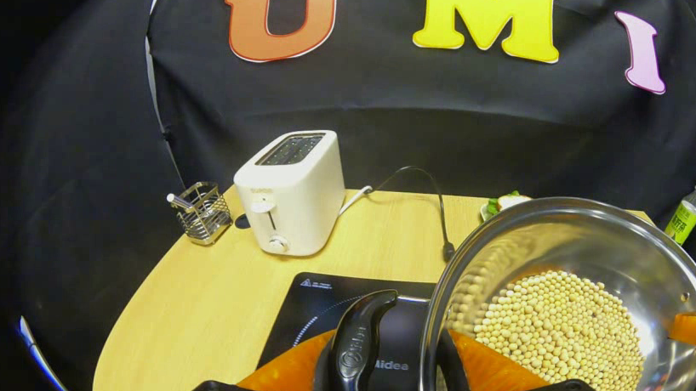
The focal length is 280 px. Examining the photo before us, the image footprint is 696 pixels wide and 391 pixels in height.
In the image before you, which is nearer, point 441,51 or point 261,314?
point 261,314

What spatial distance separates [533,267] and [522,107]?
0.51m

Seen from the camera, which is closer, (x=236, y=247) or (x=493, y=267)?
(x=493, y=267)

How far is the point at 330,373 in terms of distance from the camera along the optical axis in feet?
0.32

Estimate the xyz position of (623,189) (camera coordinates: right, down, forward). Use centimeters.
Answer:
(82.6, -4.7, 50.9)

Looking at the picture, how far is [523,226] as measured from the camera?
175 mm

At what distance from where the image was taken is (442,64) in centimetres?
52.1

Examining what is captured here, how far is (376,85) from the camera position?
57.5 centimetres

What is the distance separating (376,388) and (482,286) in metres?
0.15

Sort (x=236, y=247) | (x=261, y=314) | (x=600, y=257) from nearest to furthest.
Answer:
(x=600, y=257) < (x=261, y=314) < (x=236, y=247)

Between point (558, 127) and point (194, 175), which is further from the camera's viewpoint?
point (194, 175)

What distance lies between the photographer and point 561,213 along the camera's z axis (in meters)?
0.17

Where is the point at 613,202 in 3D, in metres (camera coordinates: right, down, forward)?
(0.808, 0.002, 0.542)

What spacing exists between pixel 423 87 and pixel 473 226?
36.6 centimetres

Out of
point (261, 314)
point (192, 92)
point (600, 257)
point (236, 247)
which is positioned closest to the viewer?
point (600, 257)

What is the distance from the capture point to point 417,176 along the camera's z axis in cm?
65.4

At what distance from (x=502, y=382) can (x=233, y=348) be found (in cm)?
34.8

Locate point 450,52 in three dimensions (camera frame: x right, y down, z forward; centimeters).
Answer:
(20.9, -37.5, 50.3)

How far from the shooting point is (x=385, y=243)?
1.526 ft

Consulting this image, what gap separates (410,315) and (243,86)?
671 millimetres

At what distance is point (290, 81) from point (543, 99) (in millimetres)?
605

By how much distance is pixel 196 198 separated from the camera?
19.33 inches

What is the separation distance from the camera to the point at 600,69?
381mm
